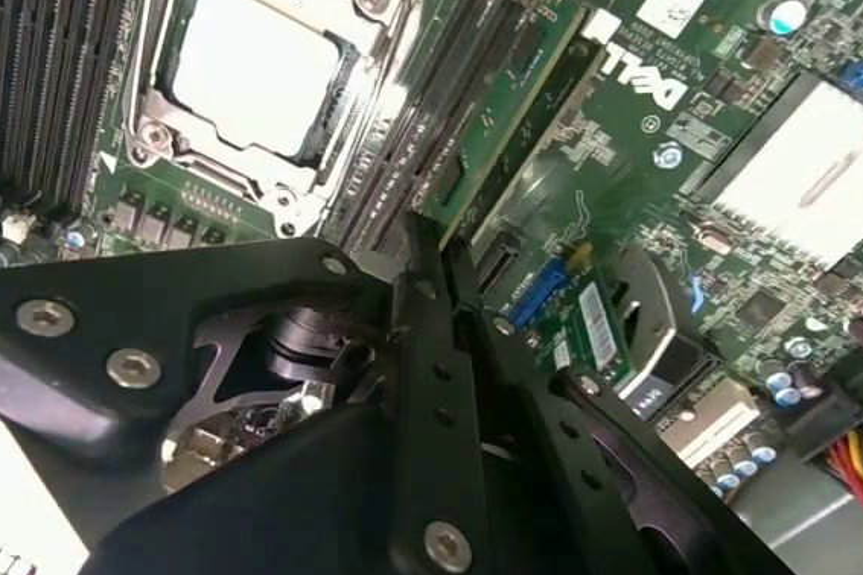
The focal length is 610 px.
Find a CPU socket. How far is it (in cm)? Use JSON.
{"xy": [276, 35], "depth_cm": 17.1}
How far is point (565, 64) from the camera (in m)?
0.160
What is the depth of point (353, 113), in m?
0.183
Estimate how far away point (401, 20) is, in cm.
16.8
